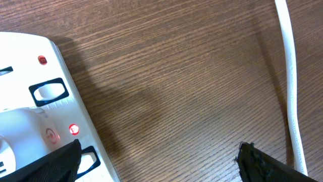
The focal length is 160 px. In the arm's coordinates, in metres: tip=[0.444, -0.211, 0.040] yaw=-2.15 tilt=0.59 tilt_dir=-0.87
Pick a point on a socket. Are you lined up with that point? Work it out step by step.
Socket: pixel (30, 101)
Going straight down, the gripper lands at: (149, 138)
Offset right in the image ≈ -0.083 m
Offset up in the image ≈ 0.028 m
Image right, in the arm's axes = (cos(yaw), sin(yaw)) = (cos(-2.15), sin(-2.15)) = (-0.547, -0.837)
Image up, in the arm's axes = (-sin(yaw), cos(yaw)) = (0.837, -0.547)
Move = offset right × image right + offset up × image up = -0.083 × (-0.547, -0.837) + 0.028 × (0.837, -0.547) = (0.069, 0.054) m
Target = tip + move = (0.444, -0.211) + (0.069, 0.054) = (0.513, -0.157) m
Length of the move = √(0.069² + 0.054²) = 0.088 m
Lined up (within 0.02 m)? 0.088 ≥ 0.02, so no
